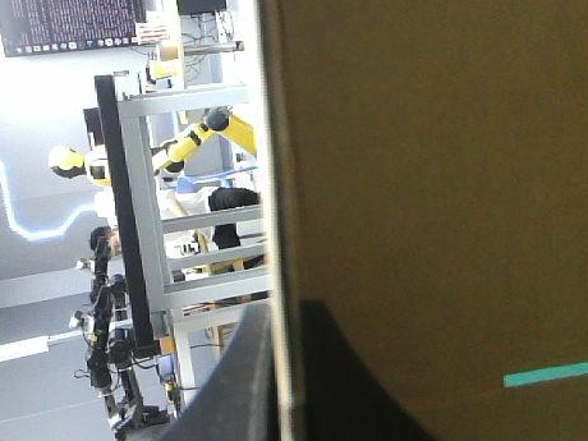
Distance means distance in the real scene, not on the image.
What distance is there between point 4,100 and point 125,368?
347.3 centimetres

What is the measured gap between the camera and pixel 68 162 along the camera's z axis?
3397mm

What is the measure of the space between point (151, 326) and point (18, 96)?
3.59m

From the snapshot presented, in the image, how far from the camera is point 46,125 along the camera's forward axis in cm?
505.8

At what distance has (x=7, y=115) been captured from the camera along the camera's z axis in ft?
16.30

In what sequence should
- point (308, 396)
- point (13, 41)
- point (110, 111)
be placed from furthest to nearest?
point (13, 41), point (110, 111), point (308, 396)

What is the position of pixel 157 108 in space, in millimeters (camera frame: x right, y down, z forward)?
(-441, -366, 2023)

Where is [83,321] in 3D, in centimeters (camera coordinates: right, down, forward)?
(-76.3, 36.6, 231.1)

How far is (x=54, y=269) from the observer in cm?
537.9

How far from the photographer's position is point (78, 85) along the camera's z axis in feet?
16.49

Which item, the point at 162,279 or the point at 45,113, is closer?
the point at 162,279

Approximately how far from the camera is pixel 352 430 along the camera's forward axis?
77 mm

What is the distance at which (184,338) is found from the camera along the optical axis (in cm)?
221.1

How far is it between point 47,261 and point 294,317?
564.8 centimetres

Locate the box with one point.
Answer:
[490,165]

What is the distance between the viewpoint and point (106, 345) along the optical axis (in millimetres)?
2243

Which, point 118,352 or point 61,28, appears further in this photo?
point 61,28
